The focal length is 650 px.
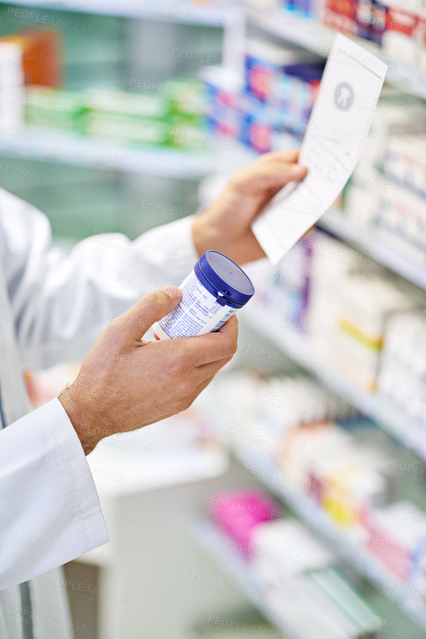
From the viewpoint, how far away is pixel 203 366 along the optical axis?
968 millimetres

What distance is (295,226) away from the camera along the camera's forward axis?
1102 millimetres

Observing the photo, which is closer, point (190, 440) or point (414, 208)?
point (414, 208)

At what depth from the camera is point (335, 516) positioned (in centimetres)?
181

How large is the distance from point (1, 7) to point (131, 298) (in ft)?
5.98

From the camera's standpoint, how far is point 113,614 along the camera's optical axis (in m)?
2.31

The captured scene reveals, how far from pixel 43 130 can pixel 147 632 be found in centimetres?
192

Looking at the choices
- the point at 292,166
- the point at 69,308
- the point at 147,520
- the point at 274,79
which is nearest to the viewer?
the point at 292,166

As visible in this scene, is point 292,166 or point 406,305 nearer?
point 292,166

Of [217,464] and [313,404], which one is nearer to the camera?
[313,404]

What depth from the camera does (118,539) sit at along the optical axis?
2.29 metres

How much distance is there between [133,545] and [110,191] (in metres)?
1.60

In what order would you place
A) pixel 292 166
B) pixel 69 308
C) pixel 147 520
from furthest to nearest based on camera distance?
pixel 147 520 → pixel 69 308 → pixel 292 166

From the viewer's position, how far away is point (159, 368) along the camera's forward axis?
92 cm

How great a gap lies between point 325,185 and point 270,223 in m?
0.17

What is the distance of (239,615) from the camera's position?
248cm

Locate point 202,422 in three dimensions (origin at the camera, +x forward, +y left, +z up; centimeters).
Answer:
(253, 4, -40)

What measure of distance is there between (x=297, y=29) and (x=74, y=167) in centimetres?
168

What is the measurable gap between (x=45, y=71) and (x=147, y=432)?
150 centimetres

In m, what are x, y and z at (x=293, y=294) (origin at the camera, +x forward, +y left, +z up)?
(1.93, -0.24, 0.08)

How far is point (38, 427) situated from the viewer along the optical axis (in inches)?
36.1

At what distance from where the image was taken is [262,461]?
2.12 meters

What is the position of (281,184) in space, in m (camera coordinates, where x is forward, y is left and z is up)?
(1.25, -0.13, 0.26)
